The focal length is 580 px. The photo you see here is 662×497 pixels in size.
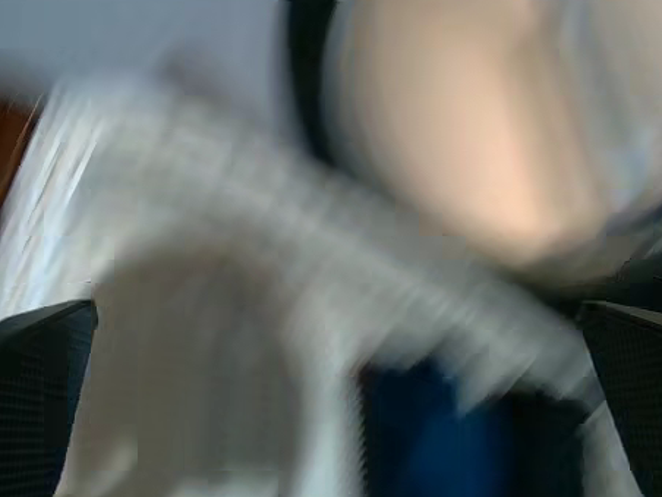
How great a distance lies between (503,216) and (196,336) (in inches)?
9.12

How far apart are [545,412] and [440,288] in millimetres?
141

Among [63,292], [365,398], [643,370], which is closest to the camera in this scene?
[643,370]

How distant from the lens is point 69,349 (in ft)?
0.307

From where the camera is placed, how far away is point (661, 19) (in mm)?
326

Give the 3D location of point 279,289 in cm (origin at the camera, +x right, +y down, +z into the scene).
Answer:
(-2.5, 2.0, 27.4)

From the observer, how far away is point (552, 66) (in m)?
0.368

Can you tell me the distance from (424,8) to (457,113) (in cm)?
7.1

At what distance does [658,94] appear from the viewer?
0.340 m

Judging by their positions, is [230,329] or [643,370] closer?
[643,370]

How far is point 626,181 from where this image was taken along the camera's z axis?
1.198 ft

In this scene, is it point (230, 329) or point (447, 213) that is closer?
point (230, 329)

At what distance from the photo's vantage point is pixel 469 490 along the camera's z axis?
275mm

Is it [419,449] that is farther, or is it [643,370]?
[419,449]

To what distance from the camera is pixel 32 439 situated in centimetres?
8.1

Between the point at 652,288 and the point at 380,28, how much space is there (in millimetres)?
243

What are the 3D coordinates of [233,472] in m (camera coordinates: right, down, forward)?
(-0.041, 0.094, 0.235)

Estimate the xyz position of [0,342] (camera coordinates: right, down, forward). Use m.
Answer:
(-0.047, 0.013, 0.078)

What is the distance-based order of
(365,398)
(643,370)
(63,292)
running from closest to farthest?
(643,370)
(63,292)
(365,398)

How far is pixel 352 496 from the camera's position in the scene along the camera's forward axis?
0.275m

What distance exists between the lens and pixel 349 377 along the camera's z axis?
29.5 cm

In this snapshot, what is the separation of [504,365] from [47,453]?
1.028 ft

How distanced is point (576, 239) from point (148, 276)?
10.84 inches
